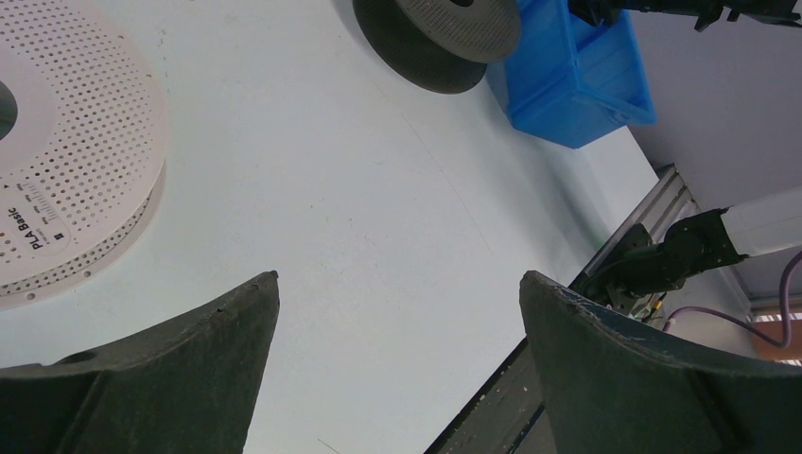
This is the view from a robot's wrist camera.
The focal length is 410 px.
left or right of the gripper, the blue plastic bin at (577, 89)?
Right
From the tips of the fingers, how far forward along the approach axis is the blue plastic bin? No need to be exact. Write numbers in words.
Thirty-three centimetres
